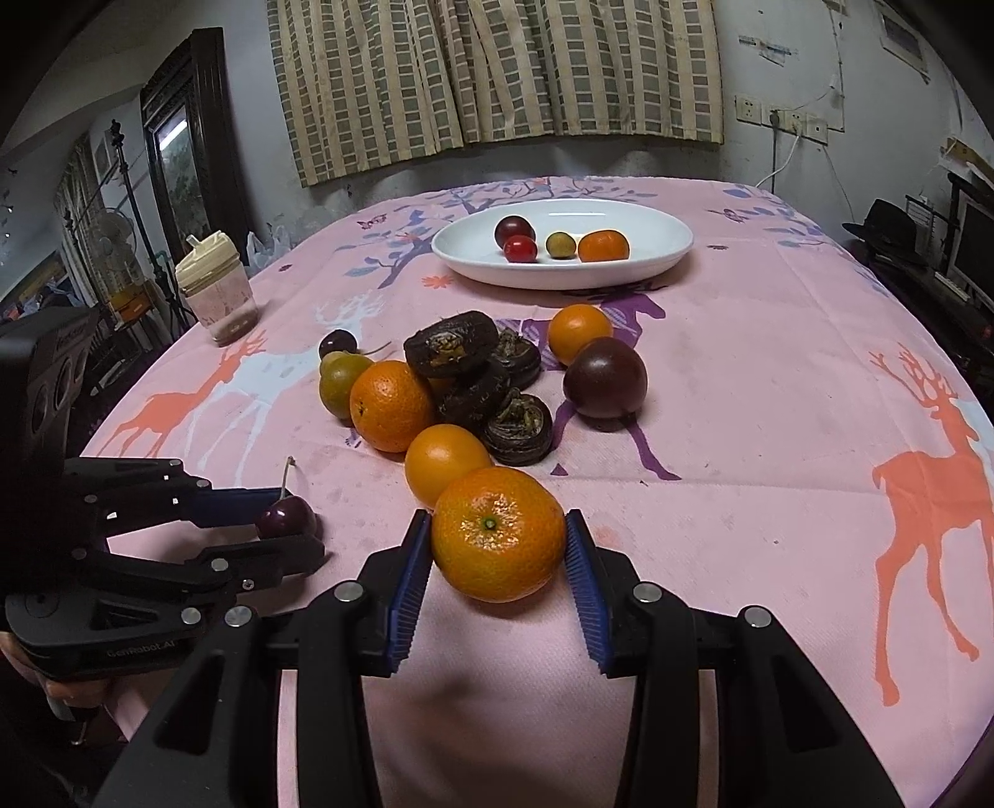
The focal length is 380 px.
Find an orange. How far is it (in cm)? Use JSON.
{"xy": [498, 528], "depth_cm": 10.4}
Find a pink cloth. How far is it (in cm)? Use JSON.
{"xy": [743, 489], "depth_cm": 13.9}
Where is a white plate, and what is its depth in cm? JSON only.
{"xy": [660, 239], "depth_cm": 33.9}
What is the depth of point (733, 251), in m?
0.32
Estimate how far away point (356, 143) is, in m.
0.99
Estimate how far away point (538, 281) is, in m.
0.27
